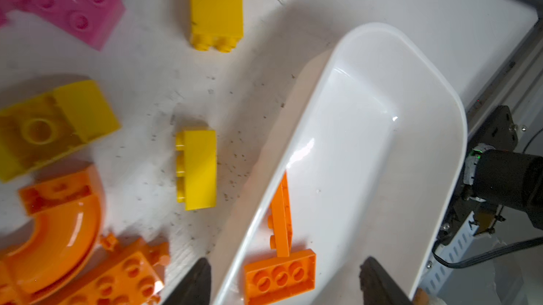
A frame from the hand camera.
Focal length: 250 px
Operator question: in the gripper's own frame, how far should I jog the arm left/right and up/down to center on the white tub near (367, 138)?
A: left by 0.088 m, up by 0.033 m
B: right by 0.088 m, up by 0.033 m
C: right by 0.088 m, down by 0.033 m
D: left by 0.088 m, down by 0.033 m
C
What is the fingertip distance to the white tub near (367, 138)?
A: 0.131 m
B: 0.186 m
B
